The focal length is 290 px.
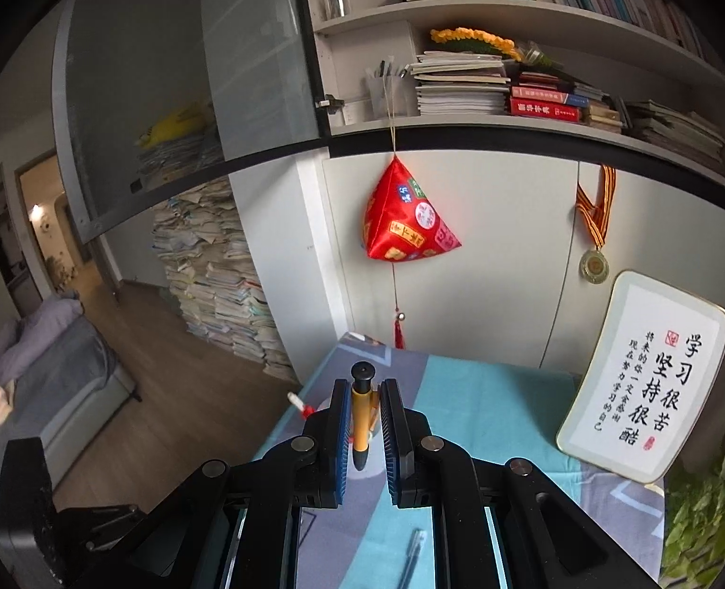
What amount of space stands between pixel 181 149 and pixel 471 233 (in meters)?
0.528

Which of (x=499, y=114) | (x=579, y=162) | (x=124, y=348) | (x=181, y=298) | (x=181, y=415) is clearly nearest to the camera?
(x=579, y=162)

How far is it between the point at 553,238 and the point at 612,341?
28.9 centimetres

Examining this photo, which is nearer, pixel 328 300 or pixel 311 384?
pixel 311 384

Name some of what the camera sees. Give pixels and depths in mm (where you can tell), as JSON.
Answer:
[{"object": "wall shelf", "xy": [509, 122], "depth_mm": 406}, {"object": "red pyramid-shaped charm", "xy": [407, 225], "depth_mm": 470}, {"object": "striped ribbon", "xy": [596, 225], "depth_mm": 398}, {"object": "bed", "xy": [50, 362]}, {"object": "framed calligraphy plaque", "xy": [646, 381]}]

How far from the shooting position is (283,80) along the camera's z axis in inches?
17.73

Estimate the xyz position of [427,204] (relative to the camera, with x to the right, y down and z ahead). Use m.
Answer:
(0.114, -0.159, 0.489)

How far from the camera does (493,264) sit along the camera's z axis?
0.553 m

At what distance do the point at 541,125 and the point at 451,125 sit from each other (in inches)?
6.65

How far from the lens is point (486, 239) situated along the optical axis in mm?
533

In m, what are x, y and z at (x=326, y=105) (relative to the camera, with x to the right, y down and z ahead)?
(-0.076, -0.405, 0.526)

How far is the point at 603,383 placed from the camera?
0.795 feet

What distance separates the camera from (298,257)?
69.2 centimetres

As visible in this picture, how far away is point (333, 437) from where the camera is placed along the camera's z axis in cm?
8.0

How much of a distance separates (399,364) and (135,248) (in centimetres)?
295.0

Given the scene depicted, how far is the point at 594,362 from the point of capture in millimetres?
252

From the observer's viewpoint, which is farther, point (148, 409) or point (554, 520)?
point (148, 409)

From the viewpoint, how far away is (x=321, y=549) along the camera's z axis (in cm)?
22.9
